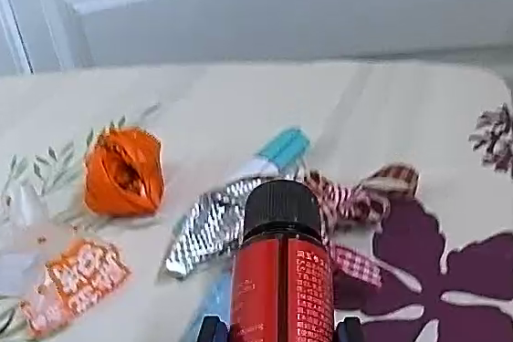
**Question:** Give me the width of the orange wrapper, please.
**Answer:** 3.9 centimetres

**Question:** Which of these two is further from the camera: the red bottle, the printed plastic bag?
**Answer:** The printed plastic bag

